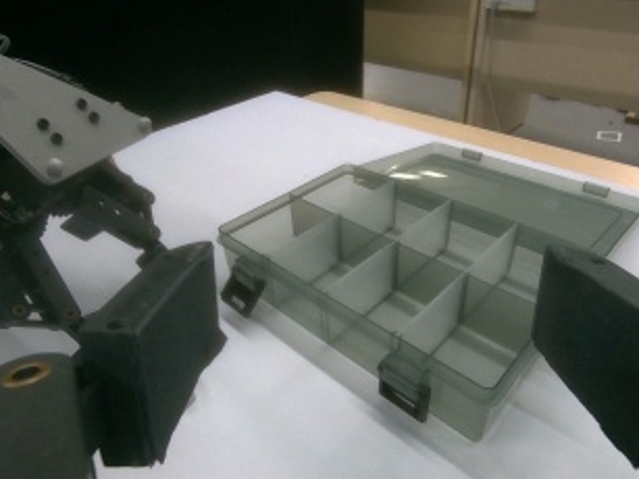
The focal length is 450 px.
Q1. Checking: how far is the spot at pixel 309,188 from my camera right now in millimeters? Return JSON.
A1. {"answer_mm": 344}

Q2. Checking: how far is the spot at pixel 411,373 from my camera right now in millimeters? Return JSON.
A2. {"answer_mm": 208}

Q3. Checking: how far is the spot at pixel 402,440 from my camera right now in millimeters? Return JSON.
A3. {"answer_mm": 213}

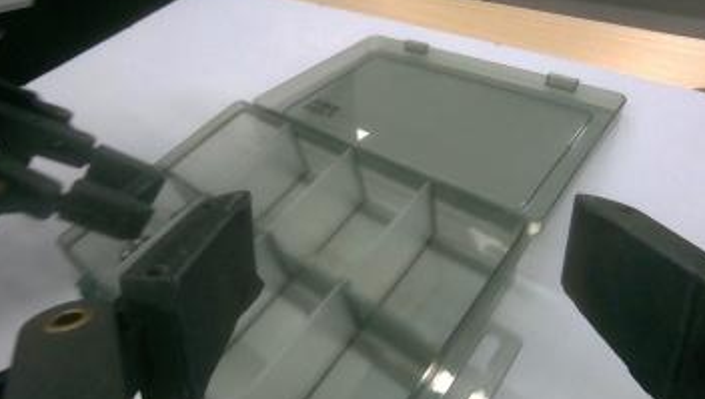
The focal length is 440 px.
Q4. Checking: how far is the spot at pixel 123,57 from my camera right now in millimeters? Return JSON.
A4. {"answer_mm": 445}

Q5. Checking: how far is the spot at pixel 621,19 from my camera right now in millimeters? Return JSON.
A5. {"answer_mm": 1463}

Q6. Checking: how far is the spot at pixel 269,3 from my camera right now in millimeters? Return JSON.
A6. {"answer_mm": 466}

